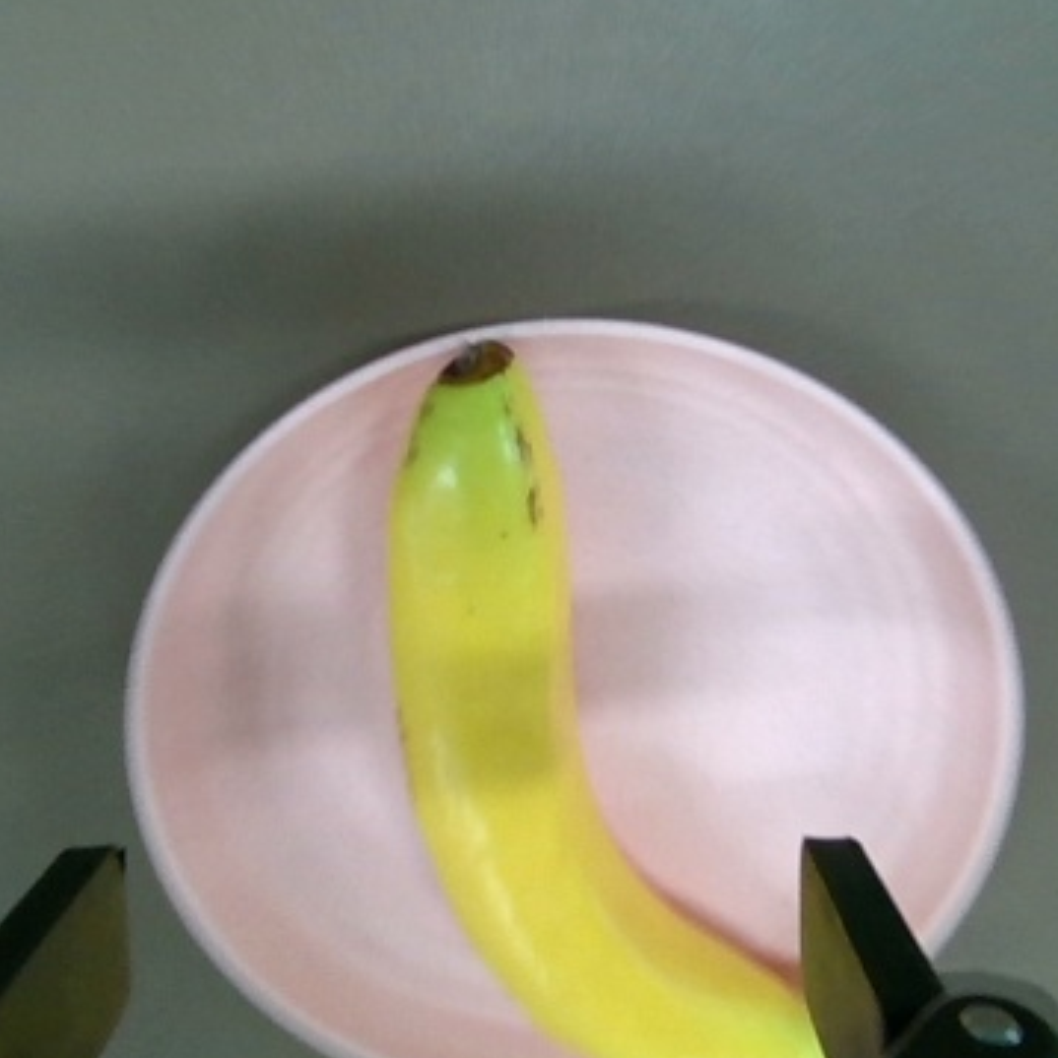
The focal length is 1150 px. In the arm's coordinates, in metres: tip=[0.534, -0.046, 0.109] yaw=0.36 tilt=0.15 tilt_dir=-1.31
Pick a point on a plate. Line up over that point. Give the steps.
Plate: at (831, 589)
Where the gripper would land: (486, 651)
Error right in the image: about 0.077 m
Error up in the image: about 0.000 m
Image right, in the arm's axes = (cos(yaw), sin(yaw)) = (cos(0.36), sin(0.36)) = (0.936, 0.352)
Image up, in the arm's axes = (-sin(yaw), cos(yaw)) = (-0.352, 0.936)
Move = error right * image right + error up * image up = 0.077 * (0.936, 0.352) + 0.000 * (-0.352, 0.936) = (0.072, 0.027) m
Target = tip + move = (0.534, -0.046) + (0.072, 0.027) = (0.606, -0.019) m
Length of the move = sqrt(0.072^2 + 0.027^2) = 0.077 m
Lined up to begin with (within 0.02 m)? 0.077 >= 0.02, so no
